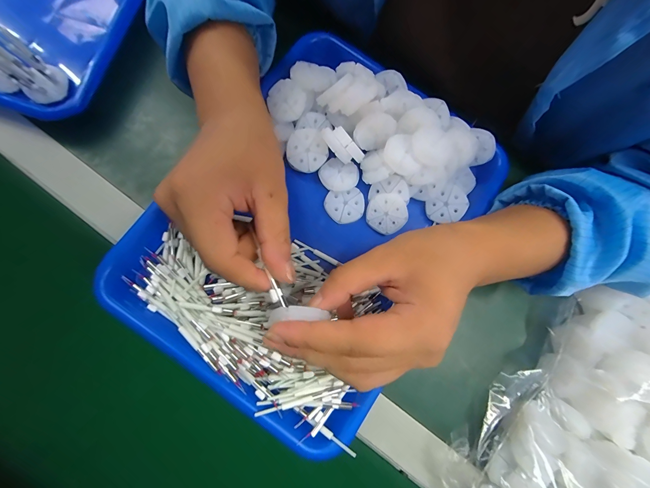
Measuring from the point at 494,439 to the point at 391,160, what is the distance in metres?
0.26

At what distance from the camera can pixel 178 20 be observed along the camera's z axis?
20.8cm

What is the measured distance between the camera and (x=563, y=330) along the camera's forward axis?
0.26 meters

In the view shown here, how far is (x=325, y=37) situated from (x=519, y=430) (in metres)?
0.40

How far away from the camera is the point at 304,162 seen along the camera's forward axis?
268 millimetres

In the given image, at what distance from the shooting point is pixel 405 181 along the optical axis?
0.27m

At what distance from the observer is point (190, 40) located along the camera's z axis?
21.6 cm

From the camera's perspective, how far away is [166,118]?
0.950 feet

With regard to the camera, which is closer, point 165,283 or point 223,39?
point 223,39

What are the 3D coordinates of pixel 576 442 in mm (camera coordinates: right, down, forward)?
(202, 159, 224)

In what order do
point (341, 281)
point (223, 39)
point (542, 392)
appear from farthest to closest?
point (542, 392)
point (223, 39)
point (341, 281)

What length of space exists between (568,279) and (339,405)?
20.0cm

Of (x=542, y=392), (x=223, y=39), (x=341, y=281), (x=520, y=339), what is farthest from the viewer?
(x=520, y=339)

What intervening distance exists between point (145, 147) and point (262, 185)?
18.3 cm

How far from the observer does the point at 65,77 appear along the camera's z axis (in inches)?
10.91

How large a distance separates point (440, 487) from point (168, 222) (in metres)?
0.33

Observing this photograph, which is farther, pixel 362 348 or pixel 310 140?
pixel 310 140

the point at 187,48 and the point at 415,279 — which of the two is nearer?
the point at 415,279

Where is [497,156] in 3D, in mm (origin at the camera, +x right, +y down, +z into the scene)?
(169, -86, 274)

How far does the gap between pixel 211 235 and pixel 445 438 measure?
0.26 metres

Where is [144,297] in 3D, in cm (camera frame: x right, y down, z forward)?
(-15.3, 4.5, 23.7)

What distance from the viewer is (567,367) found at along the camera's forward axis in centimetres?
24.0

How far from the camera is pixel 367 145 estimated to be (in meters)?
0.27
